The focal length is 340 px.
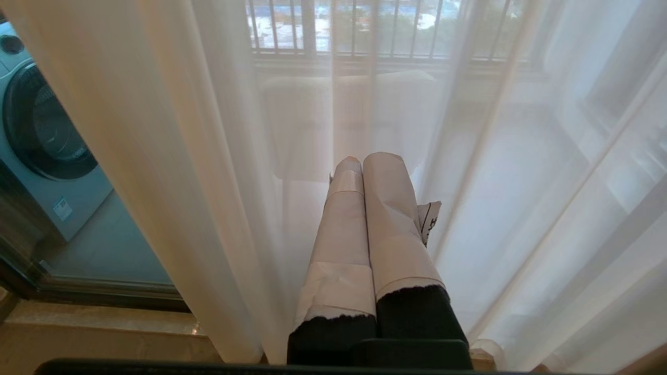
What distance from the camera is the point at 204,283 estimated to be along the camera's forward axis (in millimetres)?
773

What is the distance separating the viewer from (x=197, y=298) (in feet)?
2.617

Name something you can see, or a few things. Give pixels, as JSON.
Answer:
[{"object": "sheer curtain", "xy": [219, 155]}]
